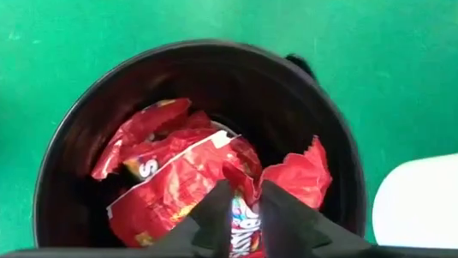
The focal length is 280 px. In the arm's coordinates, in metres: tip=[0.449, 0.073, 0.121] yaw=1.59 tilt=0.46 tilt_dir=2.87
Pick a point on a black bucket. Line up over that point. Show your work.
Black bucket: pixel (42, 186)
Where the gripper would land: (214, 181)
Gap right in the image ≈ -0.080 m
Gap up in the image ≈ 0.003 m
Image right, in the arm's axes = (cos(yaw), sin(yaw)) = (cos(1.59), sin(1.59)) = (-0.019, 1.000)
Image up, in the arm's axes = (-sin(yaw), cos(yaw)) = (-1.000, -0.019)
Move = gap right × image right + gap up × image up = -0.080 × (-0.019, 1.000) + 0.003 × (-1.000, -0.019) = (-0.001, -0.080) m
Goal = tip + move = (0.449, 0.073) + (-0.001, -0.080) = (0.448, -0.007) m
Length of the move = √((-0.001)² + (-0.080)²) = 0.080 m
Lined up before moving (within 0.02 m)? 0.080 ≥ 0.02, so no
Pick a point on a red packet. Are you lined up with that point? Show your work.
Red packet: pixel (241, 229)
Where the gripper would land: (214, 181)
Gap right in the image ≈ 0.006 m
Gap up in the image ≈ -0.022 m
Image right, in the arm's axes = (cos(yaw), sin(yaw)) = (cos(1.59), sin(1.59)) = (-0.019, 1.000)
Image up, in the arm's axes = (-sin(yaw), cos(yaw)) = (-1.000, -0.019)
Move = gap right × image right + gap up × image up = 0.006 × (-0.019, 1.000) + (-0.022) × (-1.000, -0.019) = (0.022, 0.006) m
Goal = tip + move = (0.449, 0.073) + (0.022, 0.006) = (0.471, 0.079) m
Length of the move = √(0.022² + 0.006²) = 0.023 m
Lined up (within 0.02 m)? 0.023 ≥ 0.02, so no
